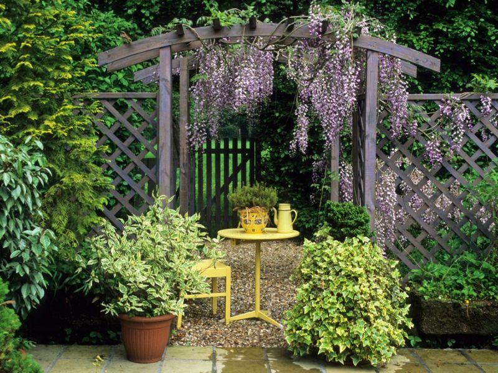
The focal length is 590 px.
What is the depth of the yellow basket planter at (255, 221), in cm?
471.9
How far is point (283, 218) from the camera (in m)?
4.836
